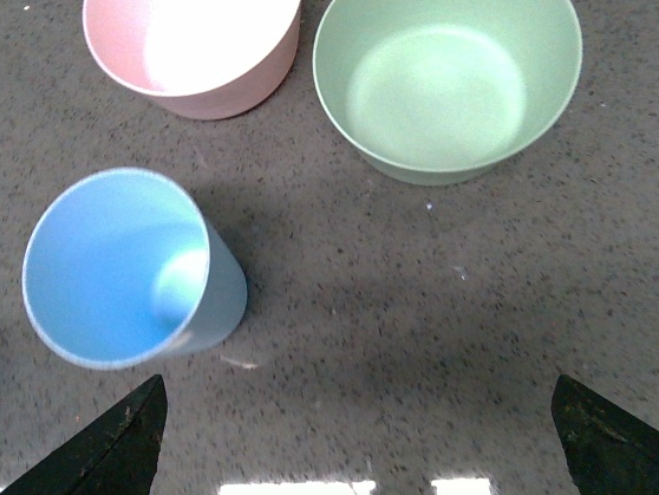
Measured at the fingertips, my distance to the blue cup at (134, 281) is one hundred sixty-two millimetres.
The horizontal and vertical correction to target the pink bowl at (207, 54) is sixty-nine millimetres to the left and forty-eight millimetres up.
Measured in the wrist cam image, the green bowl at (441, 84)'s vertical distance from the end effector's aim line is thirty-seven millimetres up.
To be level with the green bowl at (441, 84), the gripper must still advance one hundred eighty-eight millimetres.
